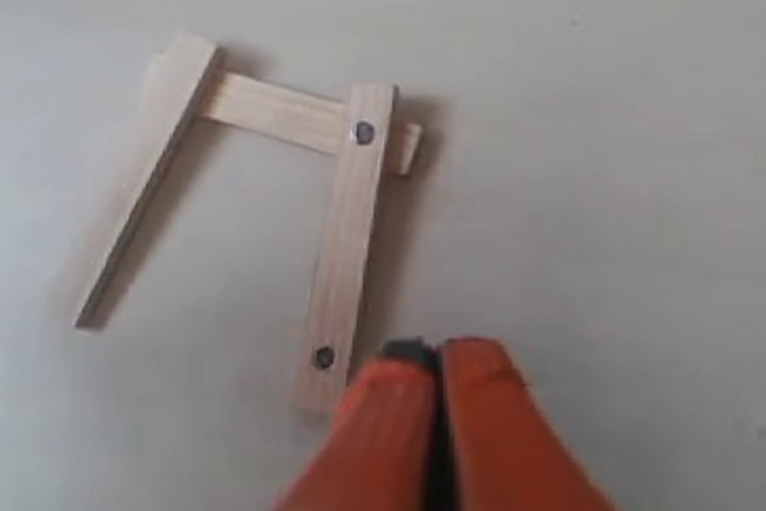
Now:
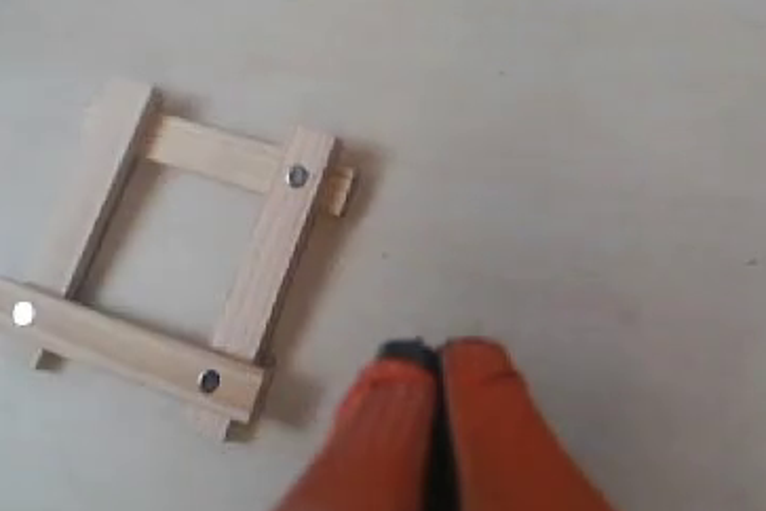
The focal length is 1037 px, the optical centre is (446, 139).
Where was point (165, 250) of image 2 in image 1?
[231, 211]
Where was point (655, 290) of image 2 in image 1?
[743, 245]
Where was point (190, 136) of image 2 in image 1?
[253, 93]
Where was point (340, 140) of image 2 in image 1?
[399, 91]
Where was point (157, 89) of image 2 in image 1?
[221, 48]
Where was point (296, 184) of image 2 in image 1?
[363, 142]
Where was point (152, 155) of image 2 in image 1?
[212, 113]
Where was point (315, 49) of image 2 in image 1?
[377, 1]
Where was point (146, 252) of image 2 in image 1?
[211, 214]
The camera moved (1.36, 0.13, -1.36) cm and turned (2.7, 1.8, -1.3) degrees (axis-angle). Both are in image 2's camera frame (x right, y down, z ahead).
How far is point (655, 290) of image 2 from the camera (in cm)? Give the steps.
In image 1: (743, 245)
Lens distortion: small
With the camera's turn undone = (743, 245) rotated by (-2.7, -1.8, 1.3) degrees = (707, 300)
Parallax in x = 707 - 655 = 52 px
Pixels from centre = 707 - 446 = 261 px
Depth = (focal length * move right - pixels from centre * move ahead) / parallax = (1037 * 1.36 - 261 * (-1.36)) / 52 = (1410.32 - (-354.96)) / 52 = 1765.28 / 52 = 33.9 cm
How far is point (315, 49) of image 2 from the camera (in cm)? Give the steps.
In image 1: (377, 1)
Lens distortion: small
With the camera's turn undone = (377, 1) rotated by (-2.7, -1.8, 1.3) degrees = (347, 48)
Parallax in x = 347 - 315 = 32 px
Pixels from centre = 347 - 446 = -99 px
Depth = (focal length * move right - pixels from centre * move ahead) / parallax = (1037 * 1.36 - (-99) * (-1.36)) / 32 = (1410.32 - 134.64) / 32 = 1275.68 / 32 = 39.9 cm
